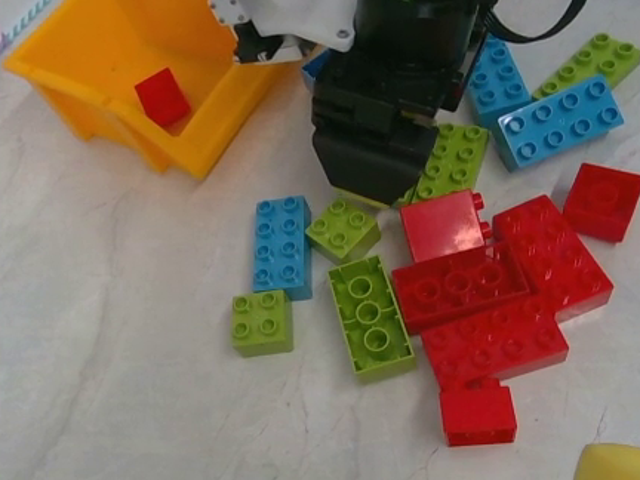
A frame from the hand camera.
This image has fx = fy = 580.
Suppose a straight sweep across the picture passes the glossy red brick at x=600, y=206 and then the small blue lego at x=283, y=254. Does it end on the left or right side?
left
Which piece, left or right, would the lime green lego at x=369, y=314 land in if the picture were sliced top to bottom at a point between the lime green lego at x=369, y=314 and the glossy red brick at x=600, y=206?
left
